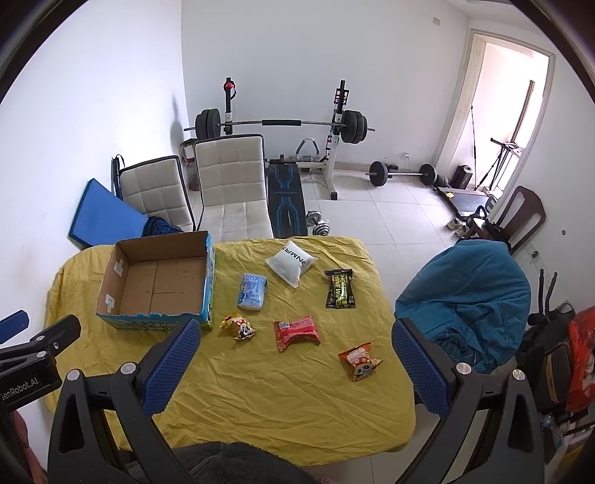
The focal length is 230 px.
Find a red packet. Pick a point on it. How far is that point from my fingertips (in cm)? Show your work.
Where the fingertips would meet: pixel (297, 315), depth ~ 12.9 cm
Red packet: pixel (295, 331), depth ~ 51.4 cm
Forward = object depth - fingertip depth = 51.4 - 12.9 = 38.5 cm
Right of the fingertips ~ 0.0 cm
Down from the fingertips ~ 15.0 cm
Distance = sqrt(forward**2 + right**2 + down**2) = sqrt(38.5**2 + 0.0**2 + 15.0**2) = 41.3 cm
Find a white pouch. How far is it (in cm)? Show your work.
Pixel: (290, 262)
Edges: (279, 276), (300, 247)
Size in pixels = sqrt((300 - 279)**2 + (276 - 247)**2) = 36 px
True size ~ 10.1 cm
Distance = focal length * true size / size in pixels = 230 * 10.1 / 36 = 64.5 cm
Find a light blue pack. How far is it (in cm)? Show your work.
Pixel: (253, 291)
Edges: (249, 310), (255, 274)
Size in pixels = sqrt((255 - 249)**2 + (310 - 274)**2) = 36 px
True size ~ 9.7 cm
Distance = focal length * true size / size in pixels = 230 * 9.7 / 36 = 62.0 cm
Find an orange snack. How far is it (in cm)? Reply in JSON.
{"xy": [359, 361], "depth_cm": 45.5}
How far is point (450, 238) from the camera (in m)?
1.859
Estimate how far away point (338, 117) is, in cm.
172.6
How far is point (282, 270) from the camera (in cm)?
63.1
